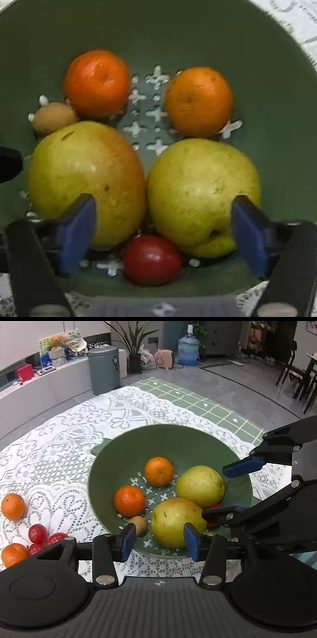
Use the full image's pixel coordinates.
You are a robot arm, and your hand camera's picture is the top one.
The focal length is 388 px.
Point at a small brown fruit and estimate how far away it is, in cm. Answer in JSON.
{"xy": [54, 117], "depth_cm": 22.2}
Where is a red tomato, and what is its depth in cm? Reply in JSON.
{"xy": [153, 260], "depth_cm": 18.1}
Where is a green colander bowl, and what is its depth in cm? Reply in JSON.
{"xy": [150, 6], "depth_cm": 24.5}
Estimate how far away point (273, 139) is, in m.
0.233
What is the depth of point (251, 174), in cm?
19.0
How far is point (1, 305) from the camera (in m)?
0.186
